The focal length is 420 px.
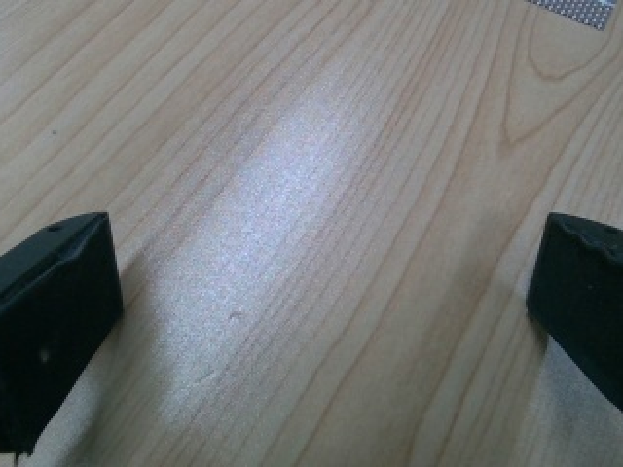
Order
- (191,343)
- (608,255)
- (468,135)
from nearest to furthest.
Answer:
1. (608,255)
2. (191,343)
3. (468,135)

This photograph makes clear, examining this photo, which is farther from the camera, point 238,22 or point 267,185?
point 238,22

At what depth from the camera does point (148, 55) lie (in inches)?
4.87

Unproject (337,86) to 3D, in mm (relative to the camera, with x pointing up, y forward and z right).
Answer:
(42, 122, 7)

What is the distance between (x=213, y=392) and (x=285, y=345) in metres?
0.02

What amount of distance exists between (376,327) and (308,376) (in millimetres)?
19

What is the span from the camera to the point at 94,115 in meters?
0.11

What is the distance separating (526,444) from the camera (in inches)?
3.44

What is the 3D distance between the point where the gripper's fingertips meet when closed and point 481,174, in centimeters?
4.2

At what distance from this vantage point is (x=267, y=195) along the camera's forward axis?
0.11m

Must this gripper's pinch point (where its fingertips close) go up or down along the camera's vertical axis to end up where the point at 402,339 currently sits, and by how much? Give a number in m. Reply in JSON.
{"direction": "down", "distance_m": 0.022}

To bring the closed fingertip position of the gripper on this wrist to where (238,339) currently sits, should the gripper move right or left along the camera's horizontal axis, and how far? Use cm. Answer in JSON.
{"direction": "left", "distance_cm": 2.2}

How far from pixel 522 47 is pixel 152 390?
0.14m

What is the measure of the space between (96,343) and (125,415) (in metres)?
0.02

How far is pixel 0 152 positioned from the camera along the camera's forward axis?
10.9 cm

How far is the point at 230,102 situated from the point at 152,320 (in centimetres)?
6.3

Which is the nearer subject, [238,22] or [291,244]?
[291,244]

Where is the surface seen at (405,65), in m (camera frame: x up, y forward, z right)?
(0.050, 0.126, 0.028)

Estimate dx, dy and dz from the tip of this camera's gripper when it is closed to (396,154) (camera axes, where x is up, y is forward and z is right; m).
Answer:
(0.023, 0.002, 0.016)

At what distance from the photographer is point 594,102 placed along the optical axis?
0.403 feet

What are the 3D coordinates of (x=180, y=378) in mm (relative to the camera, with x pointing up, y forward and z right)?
(-31, 89, -28)

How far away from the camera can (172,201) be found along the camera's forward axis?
0.346 ft

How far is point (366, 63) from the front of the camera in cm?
12.6

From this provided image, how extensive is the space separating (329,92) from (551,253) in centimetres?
7.2

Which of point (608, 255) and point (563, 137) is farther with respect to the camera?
point (563, 137)

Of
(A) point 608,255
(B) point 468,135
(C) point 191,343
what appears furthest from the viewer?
(B) point 468,135

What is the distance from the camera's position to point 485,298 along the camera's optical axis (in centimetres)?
9.9
